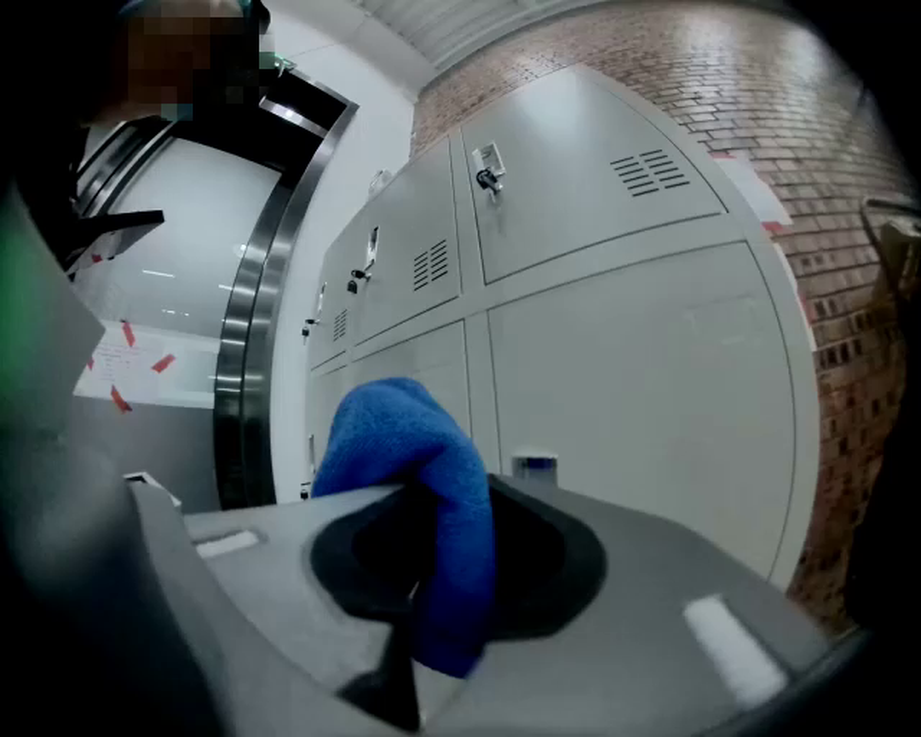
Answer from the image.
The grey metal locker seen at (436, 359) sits 264 mm from the camera.
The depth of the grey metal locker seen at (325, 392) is 469 mm.
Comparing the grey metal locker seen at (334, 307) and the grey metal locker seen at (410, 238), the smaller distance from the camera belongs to the grey metal locker seen at (410, 238).
